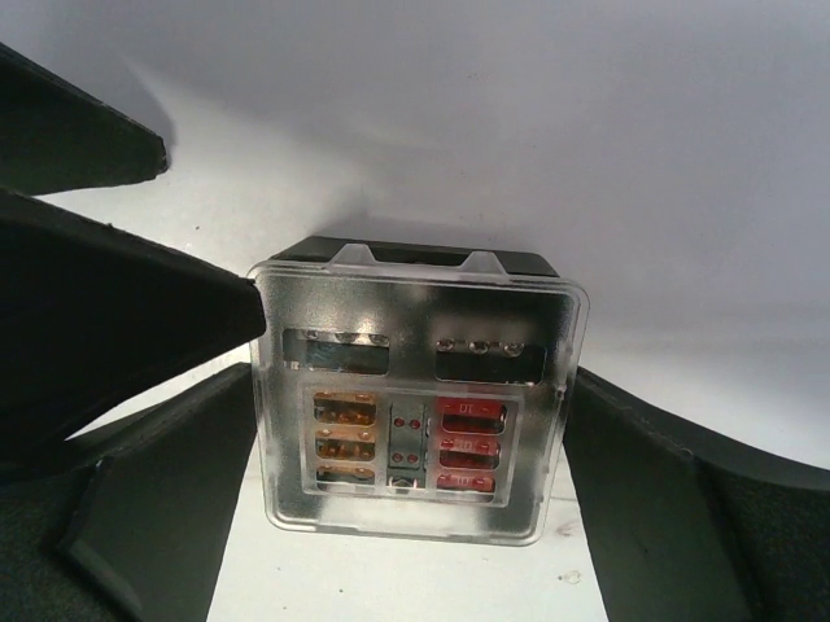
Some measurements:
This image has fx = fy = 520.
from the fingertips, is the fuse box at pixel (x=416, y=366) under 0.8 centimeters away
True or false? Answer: False.
